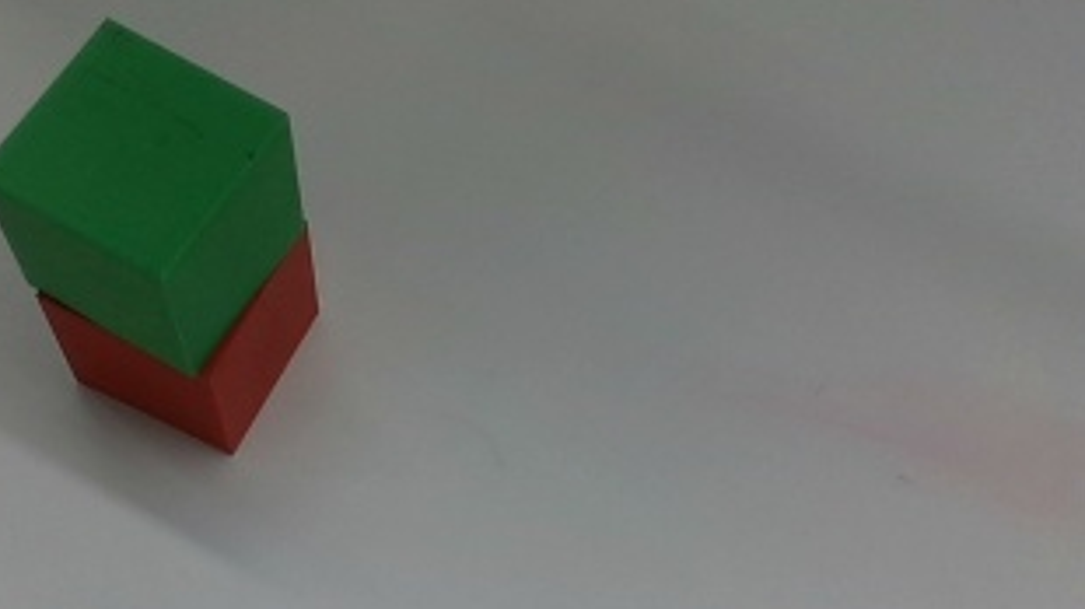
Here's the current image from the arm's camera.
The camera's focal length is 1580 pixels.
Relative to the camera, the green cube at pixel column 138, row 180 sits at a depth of 13.4 inches.
